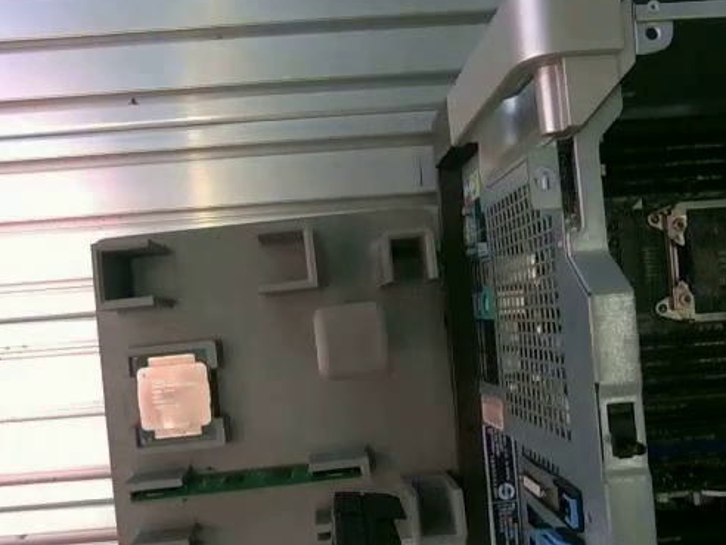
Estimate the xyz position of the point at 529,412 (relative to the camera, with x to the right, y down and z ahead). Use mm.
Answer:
(79, 67, 283)

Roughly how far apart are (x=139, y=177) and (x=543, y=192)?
257 mm

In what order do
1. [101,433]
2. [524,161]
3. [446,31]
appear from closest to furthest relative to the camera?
[524,161] < [101,433] < [446,31]

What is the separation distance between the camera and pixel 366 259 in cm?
37.2

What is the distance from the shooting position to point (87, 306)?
361 millimetres

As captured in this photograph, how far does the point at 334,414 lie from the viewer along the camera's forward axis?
363mm

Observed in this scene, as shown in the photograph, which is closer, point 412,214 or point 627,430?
point 627,430

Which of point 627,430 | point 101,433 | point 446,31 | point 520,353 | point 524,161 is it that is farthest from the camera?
point 446,31

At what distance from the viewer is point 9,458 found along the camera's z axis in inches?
13.77

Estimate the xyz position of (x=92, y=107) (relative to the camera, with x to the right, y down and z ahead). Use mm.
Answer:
(-176, -108, 372)

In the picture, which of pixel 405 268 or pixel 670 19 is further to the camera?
pixel 405 268

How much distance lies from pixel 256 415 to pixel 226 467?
0.121ft

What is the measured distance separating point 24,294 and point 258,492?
0.640 ft

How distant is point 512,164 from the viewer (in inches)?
11.22

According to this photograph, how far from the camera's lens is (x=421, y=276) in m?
0.356

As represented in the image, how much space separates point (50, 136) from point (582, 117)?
1.049 ft

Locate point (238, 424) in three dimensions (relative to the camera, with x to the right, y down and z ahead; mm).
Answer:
(-78, 95, 358)

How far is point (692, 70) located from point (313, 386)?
0.877ft

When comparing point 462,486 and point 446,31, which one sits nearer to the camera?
point 462,486

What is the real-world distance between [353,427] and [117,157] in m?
0.230

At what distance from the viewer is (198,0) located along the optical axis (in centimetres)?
38.3

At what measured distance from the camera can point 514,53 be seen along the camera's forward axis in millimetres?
231

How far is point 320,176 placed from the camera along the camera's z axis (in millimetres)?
381
